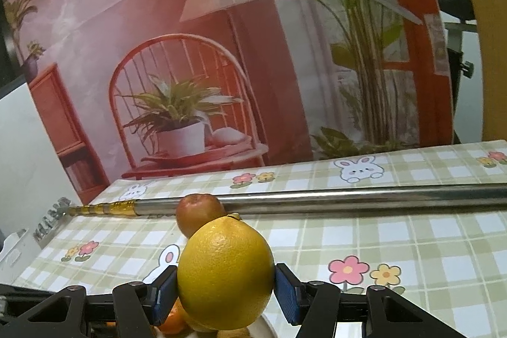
is the yellow fruit at pixel column 225, row 271 thinner than 60 mm across
Answer:
Yes.
What is the distance between the camera and the yellow fruit at pixel column 225, row 271? Answer in mm. Just the number.
Answer:
116
